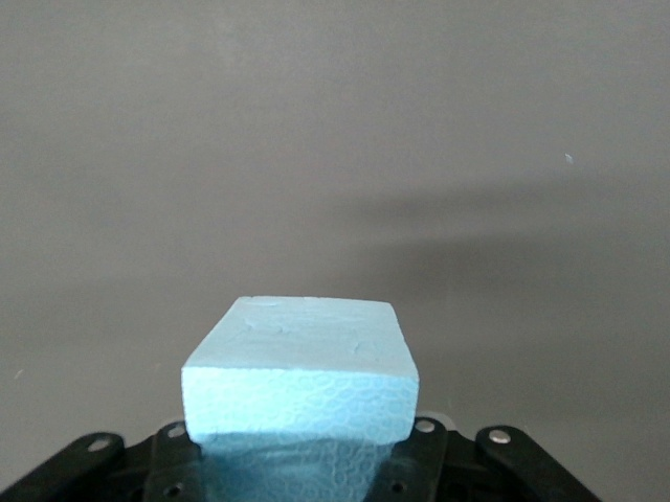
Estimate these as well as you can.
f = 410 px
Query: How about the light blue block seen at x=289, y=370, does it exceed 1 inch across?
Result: Yes.
